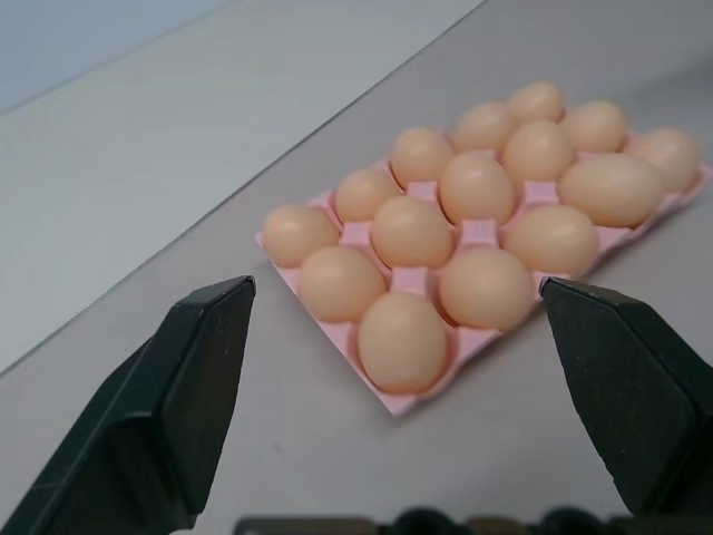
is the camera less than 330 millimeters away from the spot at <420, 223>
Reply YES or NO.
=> YES.
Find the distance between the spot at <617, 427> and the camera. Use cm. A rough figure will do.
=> 8 centimeters.
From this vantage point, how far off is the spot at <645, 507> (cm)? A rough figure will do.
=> 7 centimeters.
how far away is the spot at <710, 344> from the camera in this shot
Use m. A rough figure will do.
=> 0.19 meters.
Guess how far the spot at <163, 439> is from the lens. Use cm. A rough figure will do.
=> 6 centimeters.
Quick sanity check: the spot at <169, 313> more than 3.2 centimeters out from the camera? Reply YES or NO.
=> YES.
